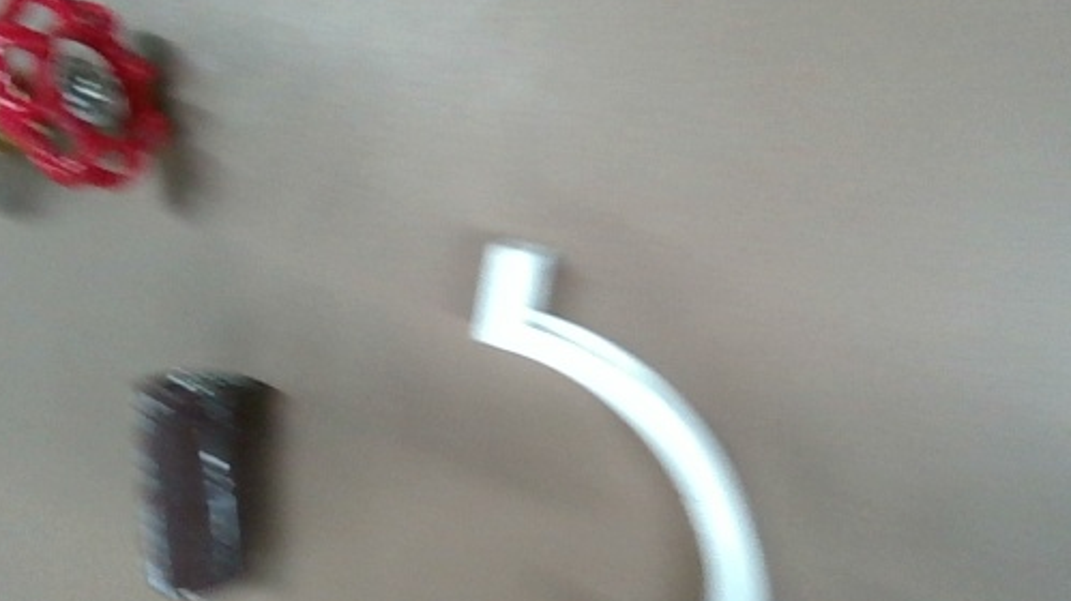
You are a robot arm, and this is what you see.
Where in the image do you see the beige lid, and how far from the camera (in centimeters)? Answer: I can't find the beige lid in this picture.
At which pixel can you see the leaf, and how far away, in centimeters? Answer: I don't see the leaf anywhere in the frame.
